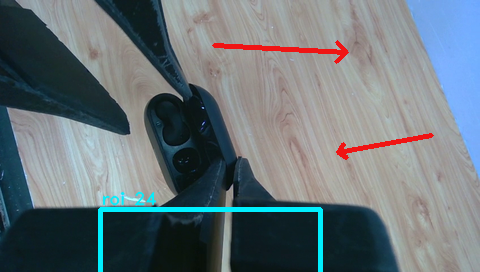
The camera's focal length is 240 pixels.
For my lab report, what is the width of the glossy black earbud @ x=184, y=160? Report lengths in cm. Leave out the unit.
1.5
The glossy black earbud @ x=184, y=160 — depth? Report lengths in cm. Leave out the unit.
14.0
